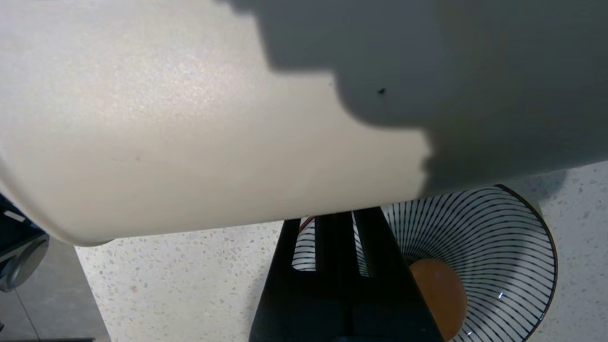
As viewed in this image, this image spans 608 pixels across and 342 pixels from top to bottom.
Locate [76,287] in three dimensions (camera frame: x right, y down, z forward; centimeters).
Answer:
(-75.5, 38.7, 115.5)

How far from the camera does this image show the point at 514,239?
0.240 m

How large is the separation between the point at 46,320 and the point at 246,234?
135.9cm

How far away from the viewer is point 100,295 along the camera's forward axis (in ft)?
0.871

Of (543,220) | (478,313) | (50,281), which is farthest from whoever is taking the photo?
(50,281)

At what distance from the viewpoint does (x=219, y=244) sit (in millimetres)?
249

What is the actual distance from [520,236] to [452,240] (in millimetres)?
43

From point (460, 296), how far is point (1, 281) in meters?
0.738

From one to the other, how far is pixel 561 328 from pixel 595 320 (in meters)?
0.025

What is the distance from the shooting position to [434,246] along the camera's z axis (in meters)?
0.246

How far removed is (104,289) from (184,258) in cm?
7.1

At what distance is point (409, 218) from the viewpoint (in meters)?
0.238

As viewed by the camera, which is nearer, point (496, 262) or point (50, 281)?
point (496, 262)

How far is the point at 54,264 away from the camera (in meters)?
1.121

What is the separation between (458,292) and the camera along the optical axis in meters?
0.234

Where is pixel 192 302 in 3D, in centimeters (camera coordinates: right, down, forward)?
(-8.5, 10.0, 26.8)

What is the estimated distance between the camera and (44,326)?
1202 mm

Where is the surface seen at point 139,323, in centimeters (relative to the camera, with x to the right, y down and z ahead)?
(-13.0, 12.0, 27.6)

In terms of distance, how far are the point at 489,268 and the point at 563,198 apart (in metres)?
0.066

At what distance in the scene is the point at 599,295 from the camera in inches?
10.74

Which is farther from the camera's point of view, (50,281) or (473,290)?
(50,281)

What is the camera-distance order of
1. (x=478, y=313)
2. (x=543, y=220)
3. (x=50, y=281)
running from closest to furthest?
(x=543, y=220) < (x=478, y=313) < (x=50, y=281)

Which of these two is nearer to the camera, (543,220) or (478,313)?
(543,220)
